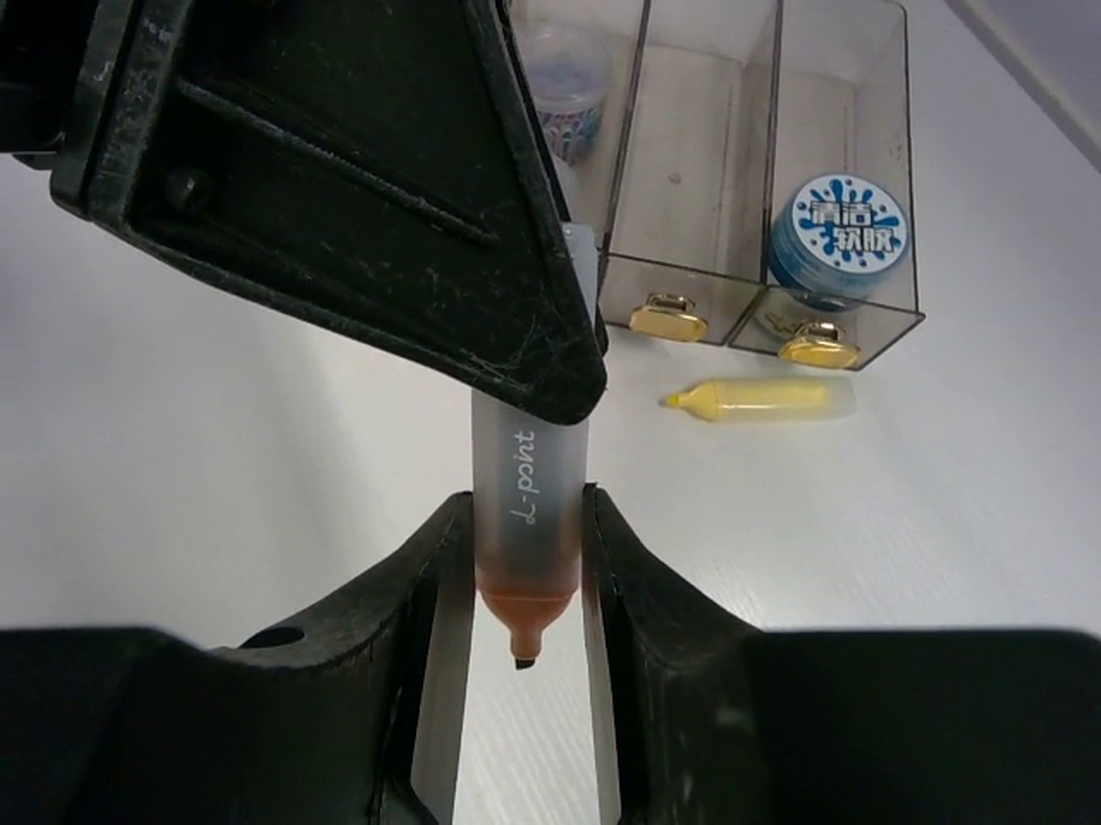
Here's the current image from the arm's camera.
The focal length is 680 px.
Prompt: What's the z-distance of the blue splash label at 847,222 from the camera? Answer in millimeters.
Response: 332mm

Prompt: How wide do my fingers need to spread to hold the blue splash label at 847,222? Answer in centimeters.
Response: 5.8cm

